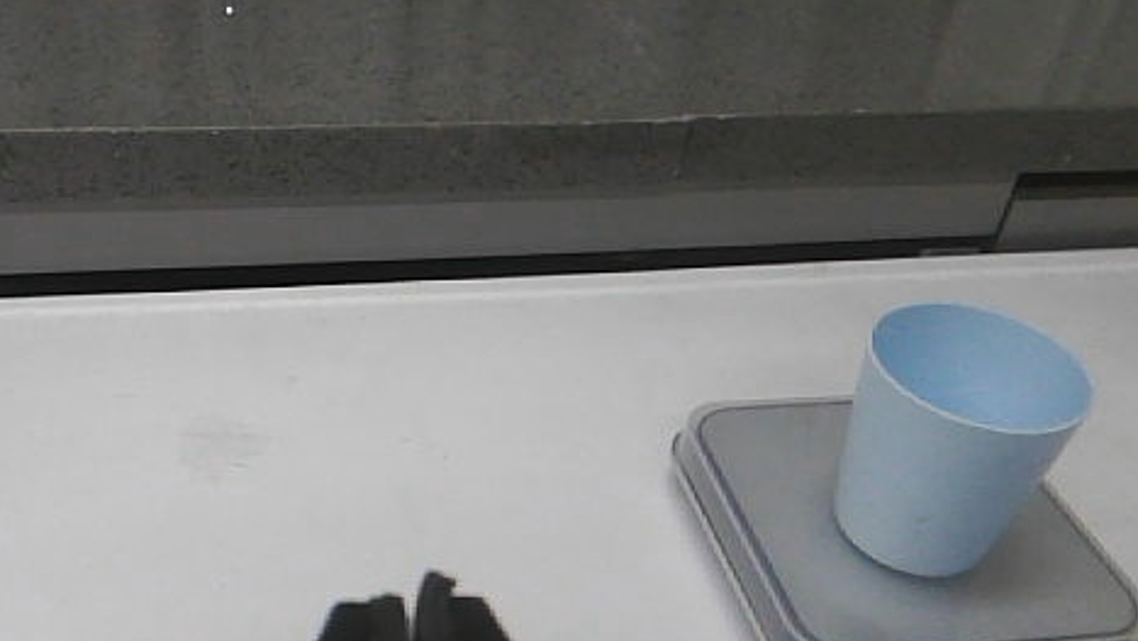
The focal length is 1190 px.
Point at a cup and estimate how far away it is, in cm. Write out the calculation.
Position in the image: (954, 437)
Opposite edges: (920, 575), (996, 313)
Span in pixels = √((996 − 920)² + (575 − 313)²) = 273 px
Real span ≈ 10.1 cm
Depth = focal length × real span / span in pixels = 1190 × 10.1 / 273 = 44.0 cm
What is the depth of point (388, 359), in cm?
60.7
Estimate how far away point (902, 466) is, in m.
0.422
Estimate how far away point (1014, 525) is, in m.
0.478
